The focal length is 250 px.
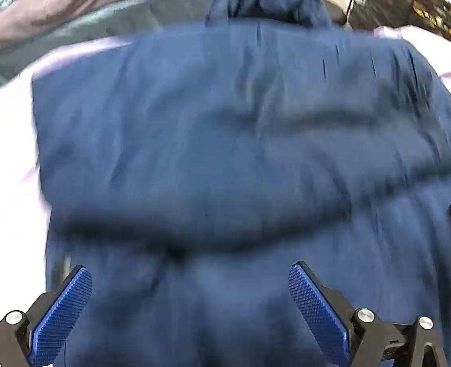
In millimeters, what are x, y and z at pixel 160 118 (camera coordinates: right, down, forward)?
(-50, -52, 185)

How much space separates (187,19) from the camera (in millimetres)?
667

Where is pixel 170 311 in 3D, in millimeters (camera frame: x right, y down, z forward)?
(-37, 92, 156)

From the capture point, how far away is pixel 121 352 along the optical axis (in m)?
0.14

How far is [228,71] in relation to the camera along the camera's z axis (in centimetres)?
20.5

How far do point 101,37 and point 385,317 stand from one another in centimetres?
101.6

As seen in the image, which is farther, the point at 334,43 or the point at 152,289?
the point at 334,43

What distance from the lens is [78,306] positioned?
8.7 cm

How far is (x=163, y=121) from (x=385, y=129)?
0.23 m

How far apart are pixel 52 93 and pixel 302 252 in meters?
0.26

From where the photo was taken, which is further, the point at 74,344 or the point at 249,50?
the point at 249,50

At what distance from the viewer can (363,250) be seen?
0.19 m

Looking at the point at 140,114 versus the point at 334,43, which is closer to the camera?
the point at 140,114

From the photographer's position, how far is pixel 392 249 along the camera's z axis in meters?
0.19

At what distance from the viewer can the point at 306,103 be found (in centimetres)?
21.2

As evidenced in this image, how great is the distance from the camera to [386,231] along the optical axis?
0.664 feet

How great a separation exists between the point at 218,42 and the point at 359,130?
16.3cm

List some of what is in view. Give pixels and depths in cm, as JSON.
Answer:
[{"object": "lilac-covered worktop", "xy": [2, 204], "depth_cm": 20.7}, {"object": "puffy navy-blue padded jacket", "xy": [231, 132], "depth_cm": 19.6}]
